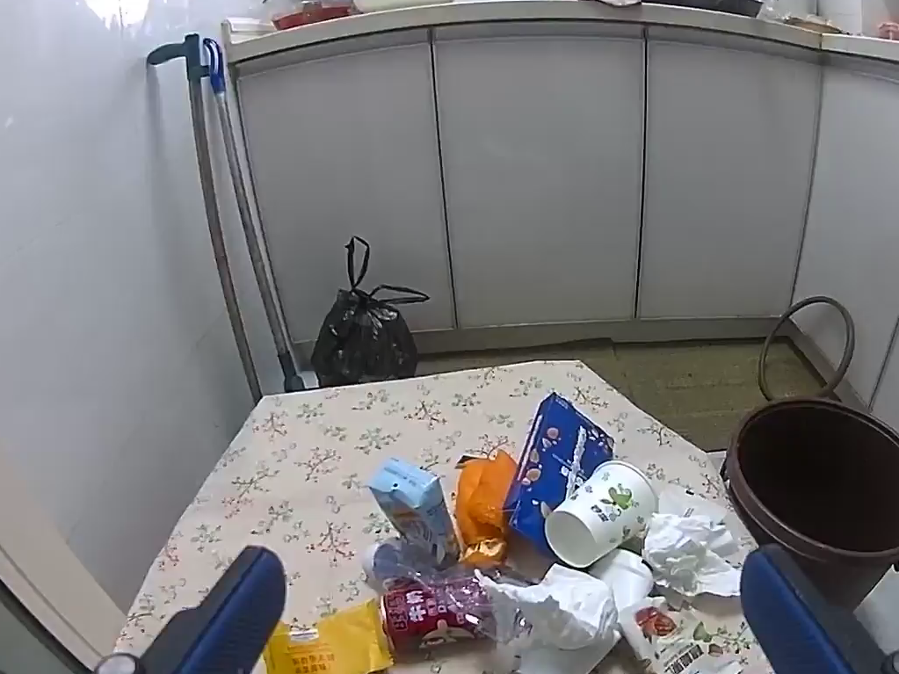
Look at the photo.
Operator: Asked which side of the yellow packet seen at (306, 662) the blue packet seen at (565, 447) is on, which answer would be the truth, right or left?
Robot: Right
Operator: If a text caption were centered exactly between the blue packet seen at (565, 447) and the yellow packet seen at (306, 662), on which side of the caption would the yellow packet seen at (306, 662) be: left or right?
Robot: Left
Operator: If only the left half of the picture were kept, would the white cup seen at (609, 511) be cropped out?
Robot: Yes
